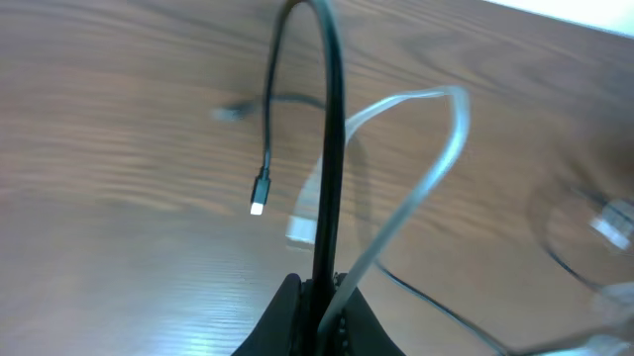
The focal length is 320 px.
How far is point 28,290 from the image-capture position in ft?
1.01

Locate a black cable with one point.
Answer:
(330,148)

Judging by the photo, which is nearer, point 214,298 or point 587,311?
point 214,298

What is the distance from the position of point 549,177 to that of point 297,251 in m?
0.38

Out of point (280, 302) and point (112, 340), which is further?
point (112, 340)

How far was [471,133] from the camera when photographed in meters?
0.44

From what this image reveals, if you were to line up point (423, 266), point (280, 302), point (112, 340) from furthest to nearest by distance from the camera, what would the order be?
point (423, 266)
point (112, 340)
point (280, 302)

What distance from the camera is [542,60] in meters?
0.49

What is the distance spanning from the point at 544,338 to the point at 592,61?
43.3 centimetres

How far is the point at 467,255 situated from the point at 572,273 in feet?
0.56

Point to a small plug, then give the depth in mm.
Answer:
(260,193), 369 mm

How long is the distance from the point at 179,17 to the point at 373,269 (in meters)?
0.38

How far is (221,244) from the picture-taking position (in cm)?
35.3

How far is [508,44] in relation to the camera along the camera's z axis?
478 millimetres

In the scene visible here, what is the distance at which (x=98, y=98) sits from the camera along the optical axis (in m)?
0.34

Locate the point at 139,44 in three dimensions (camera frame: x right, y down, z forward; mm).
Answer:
(-204, -152, 362)

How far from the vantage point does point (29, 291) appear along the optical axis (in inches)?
12.17

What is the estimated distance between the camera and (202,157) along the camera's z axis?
0.36 meters

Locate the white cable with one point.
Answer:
(408, 198)

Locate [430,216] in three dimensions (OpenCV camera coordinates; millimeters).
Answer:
(143, 48, 412)
